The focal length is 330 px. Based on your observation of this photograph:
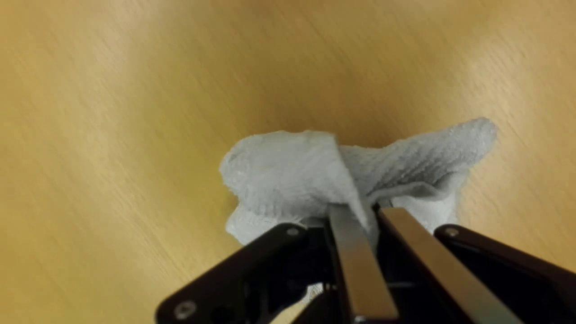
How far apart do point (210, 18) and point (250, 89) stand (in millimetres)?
77

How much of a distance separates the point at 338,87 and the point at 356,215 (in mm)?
188

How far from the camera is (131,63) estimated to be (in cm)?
32.9

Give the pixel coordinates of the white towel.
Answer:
[288, 173]

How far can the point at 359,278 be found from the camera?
0.286 feet

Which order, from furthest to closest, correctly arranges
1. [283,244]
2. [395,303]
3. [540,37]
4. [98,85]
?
[98,85]
[540,37]
[283,244]
[395,303]

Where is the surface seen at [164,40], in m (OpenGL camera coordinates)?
(-0.122, 0.120, -0.322)

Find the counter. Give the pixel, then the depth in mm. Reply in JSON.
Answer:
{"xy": [112, 112], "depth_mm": 336}

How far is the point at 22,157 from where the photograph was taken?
13.85 inches

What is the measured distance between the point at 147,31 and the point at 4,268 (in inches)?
12.05

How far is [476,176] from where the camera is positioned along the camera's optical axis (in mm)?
292

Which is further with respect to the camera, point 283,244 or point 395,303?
point 283,244

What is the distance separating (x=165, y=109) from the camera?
1.078 feet

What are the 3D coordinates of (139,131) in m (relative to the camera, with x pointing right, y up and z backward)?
(-0.153, 0.033, -0.334)

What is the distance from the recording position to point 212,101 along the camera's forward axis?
12.65 inches

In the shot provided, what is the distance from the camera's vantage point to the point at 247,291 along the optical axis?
3.55 inches

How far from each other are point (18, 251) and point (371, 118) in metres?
0.402

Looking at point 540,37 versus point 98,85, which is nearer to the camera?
point 540,37

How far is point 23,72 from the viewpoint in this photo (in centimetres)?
34.5
